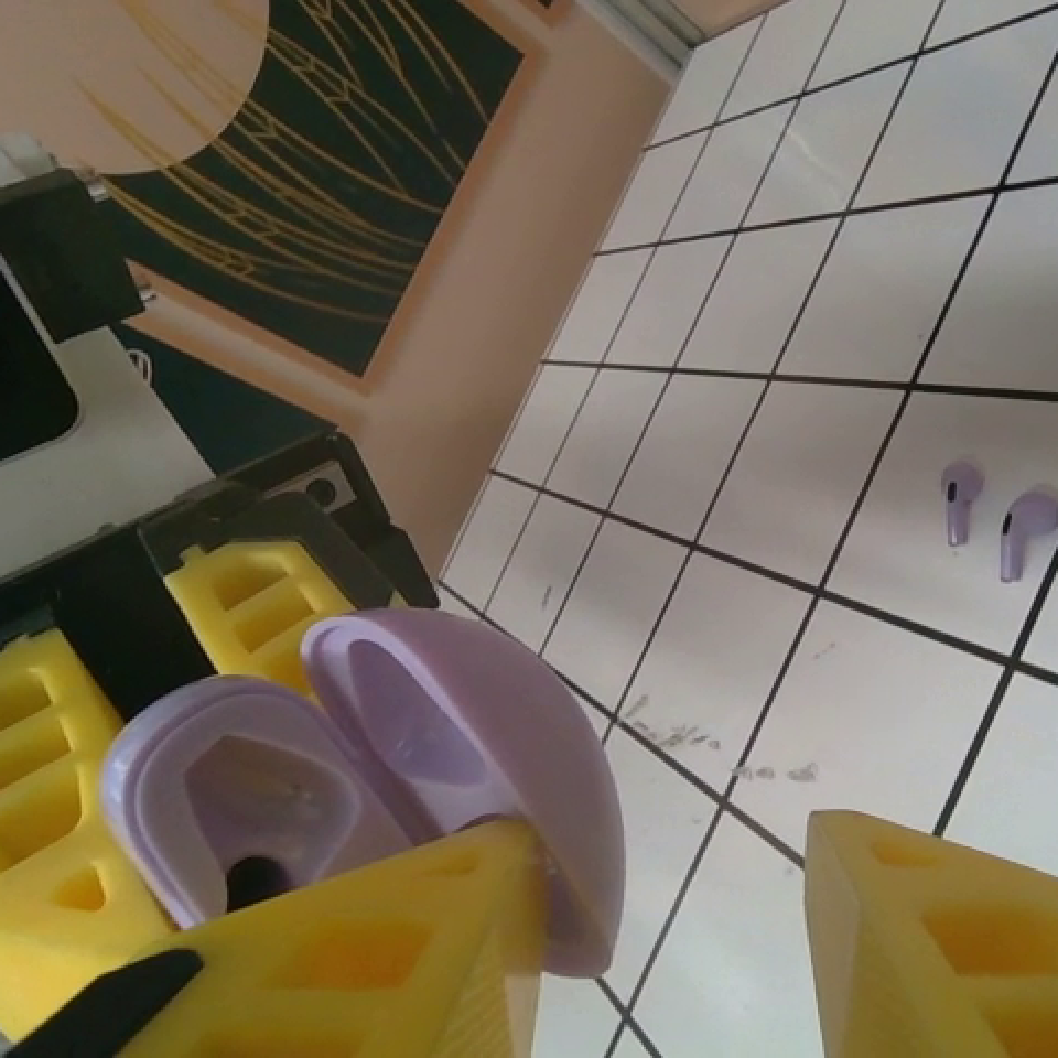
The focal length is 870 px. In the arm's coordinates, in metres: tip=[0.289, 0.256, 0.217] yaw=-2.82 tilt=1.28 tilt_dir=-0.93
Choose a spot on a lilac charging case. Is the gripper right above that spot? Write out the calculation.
Lilac charging case: at (446, 728)
Going straight down, the gripper lands at: (677, 859)
Error right in the image ≈ -0.011 m
Error up in the image ≈ 0.012 m
Image right, in the arm's axes = (cos(yaw), sin(yaw)) = (cos(-2.82), sin(-2.82)) = (-0.949, -0.316)
Image up, in the arm's axes = (-sin(yaw), cos(yaw)) = (0.316, -0.949)
Move = error right × image right + error up × image up = -0.011 × (-0.949, -0.316) + 0.012 × (0.316, -0.949) = (0.014, -0.008) m
Target = tip + move = (0.289, 0.256) + (0.014, -0.008) = (0.303, 0.248) m
Distance to move = √(0.014² + (-0.008)²) = 0.016 m
Lined up (within 0.02 m)? 0.016 < 0.02, so yes
